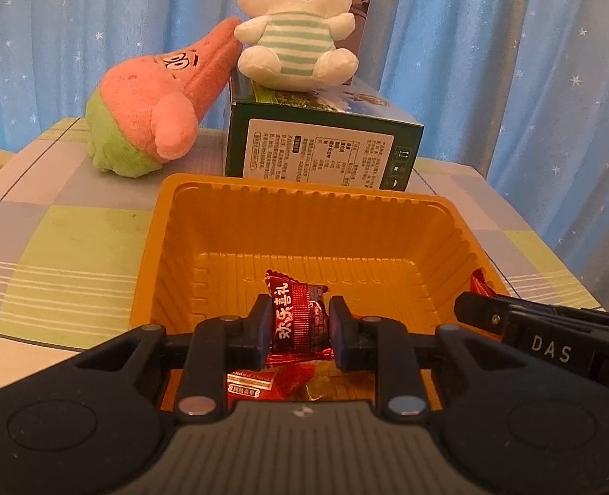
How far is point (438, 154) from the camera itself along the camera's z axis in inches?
28.29

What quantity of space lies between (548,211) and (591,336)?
80.1 centimetres

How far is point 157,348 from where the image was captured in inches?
3.46

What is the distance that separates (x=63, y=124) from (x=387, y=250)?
0.547 metres

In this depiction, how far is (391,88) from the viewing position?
2.206 ft

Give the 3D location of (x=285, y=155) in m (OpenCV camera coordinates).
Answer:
(-0.019, -0.092, 0.350)

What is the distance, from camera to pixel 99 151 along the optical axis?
367mm

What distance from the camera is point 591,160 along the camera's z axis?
0.651 m

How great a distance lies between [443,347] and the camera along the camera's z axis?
8.9 centimetres

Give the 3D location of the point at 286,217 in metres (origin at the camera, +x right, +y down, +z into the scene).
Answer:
(-0.016, -0.027, 0.315)

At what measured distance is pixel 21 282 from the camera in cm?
24.3

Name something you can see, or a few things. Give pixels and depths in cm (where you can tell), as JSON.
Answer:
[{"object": "orange tray", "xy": [303, 219], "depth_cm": 32.0}, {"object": "pink plush toy", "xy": [158, 103], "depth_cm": 35.0}, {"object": "blue starred curtain", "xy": [527, 32]}, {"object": "red candy", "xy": [297, 320], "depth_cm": 14.4}, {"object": "checked tablecloth", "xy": [48, 248], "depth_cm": 28.1}, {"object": "green box", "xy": [322, 142], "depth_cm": 34.9}]

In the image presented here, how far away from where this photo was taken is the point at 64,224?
0.310m

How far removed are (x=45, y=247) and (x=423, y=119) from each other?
717 mm

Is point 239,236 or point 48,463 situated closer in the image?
point 48,463

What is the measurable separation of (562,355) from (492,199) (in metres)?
0.525

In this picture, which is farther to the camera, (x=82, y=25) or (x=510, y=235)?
(x=82, y=25)

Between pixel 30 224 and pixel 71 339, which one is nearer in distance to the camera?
pixel 71 339
